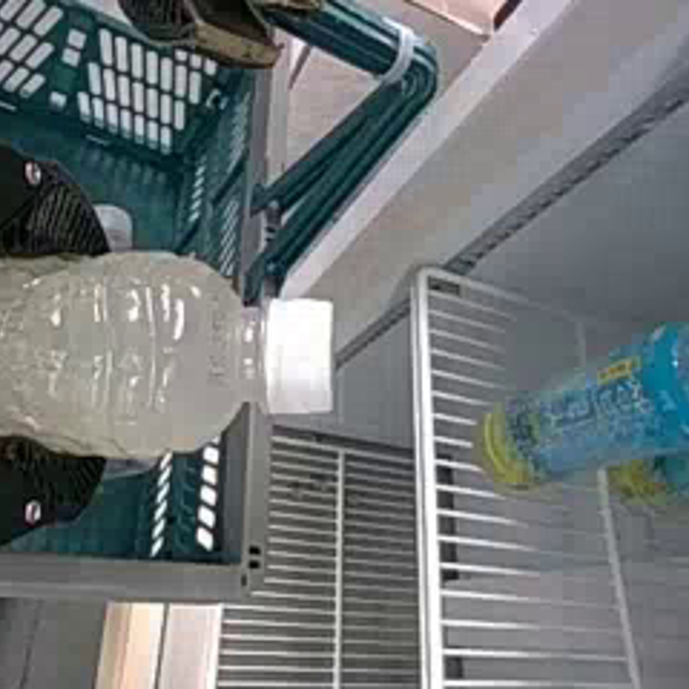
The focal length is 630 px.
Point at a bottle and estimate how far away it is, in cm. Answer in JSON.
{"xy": [667, 394], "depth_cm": 31.8}
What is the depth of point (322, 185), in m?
0.23
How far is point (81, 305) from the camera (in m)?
0.15
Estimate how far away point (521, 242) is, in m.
0.47
